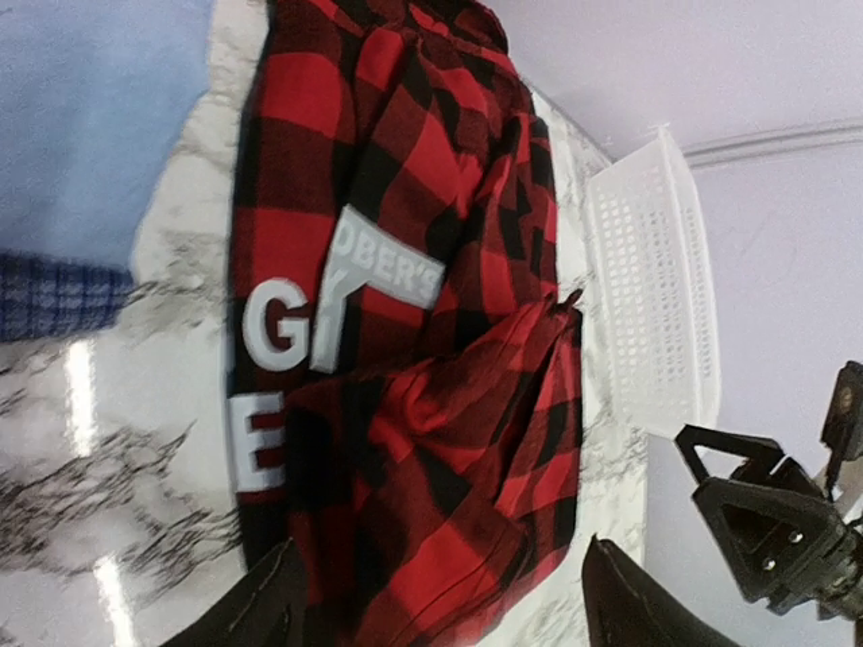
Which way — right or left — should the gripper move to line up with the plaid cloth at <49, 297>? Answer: Left
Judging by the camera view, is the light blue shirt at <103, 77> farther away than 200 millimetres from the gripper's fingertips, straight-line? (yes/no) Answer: No
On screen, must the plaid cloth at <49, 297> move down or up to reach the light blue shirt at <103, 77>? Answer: Up
